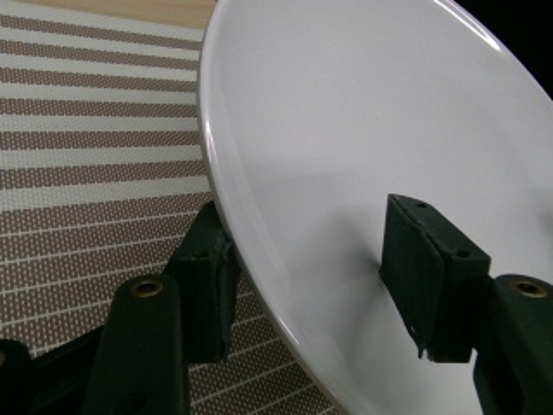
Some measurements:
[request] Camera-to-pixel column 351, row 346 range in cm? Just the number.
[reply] 9
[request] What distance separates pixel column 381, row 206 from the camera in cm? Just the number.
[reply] 12
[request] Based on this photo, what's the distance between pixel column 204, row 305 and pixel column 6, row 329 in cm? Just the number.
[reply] 12
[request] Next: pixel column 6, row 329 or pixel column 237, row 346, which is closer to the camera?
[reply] pixel column 6, row 329
